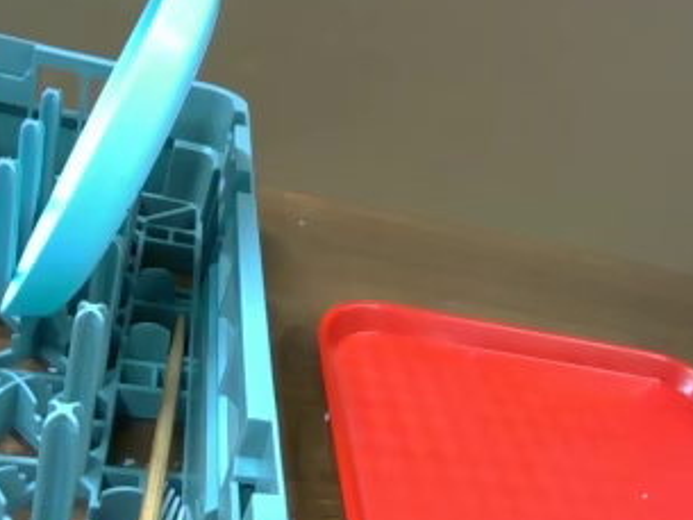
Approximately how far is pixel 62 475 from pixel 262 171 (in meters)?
0.438

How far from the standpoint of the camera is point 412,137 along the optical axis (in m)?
0.633

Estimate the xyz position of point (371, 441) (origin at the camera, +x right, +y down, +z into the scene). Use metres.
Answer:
(0.013, 0.093, 0.377)

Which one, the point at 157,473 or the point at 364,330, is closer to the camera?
the point at 157,473

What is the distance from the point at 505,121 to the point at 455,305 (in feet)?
0.621

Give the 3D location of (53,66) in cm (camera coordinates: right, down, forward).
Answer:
(-18.5, -12.1, 46.4)

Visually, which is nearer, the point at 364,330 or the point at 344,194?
the point at 364,330

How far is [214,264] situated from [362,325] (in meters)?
0.127

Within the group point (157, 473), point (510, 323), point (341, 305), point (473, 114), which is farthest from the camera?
point (473, 114)

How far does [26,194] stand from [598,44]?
0.460 meters

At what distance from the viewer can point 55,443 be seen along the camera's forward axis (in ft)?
0.685

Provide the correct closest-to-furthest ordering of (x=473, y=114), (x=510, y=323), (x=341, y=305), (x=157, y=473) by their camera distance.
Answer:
(x=157, y=473), (x=341, y=305), (x=510, y=323), (x=473, y=114)

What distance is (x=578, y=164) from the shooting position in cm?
66.3

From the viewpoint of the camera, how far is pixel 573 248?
70.0cm

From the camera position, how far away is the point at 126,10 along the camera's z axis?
0.557m

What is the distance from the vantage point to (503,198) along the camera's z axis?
671 mm

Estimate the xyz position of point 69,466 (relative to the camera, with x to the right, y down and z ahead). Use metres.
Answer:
(-0.081, 0.061, 0.214)

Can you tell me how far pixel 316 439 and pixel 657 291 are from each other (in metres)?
0.427

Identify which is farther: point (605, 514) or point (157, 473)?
point (605, 514)

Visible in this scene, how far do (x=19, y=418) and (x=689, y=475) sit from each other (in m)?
0.368

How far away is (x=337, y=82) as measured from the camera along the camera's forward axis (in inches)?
23.72

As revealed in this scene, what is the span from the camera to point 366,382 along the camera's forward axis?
1.377ft

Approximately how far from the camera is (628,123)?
0.649 m
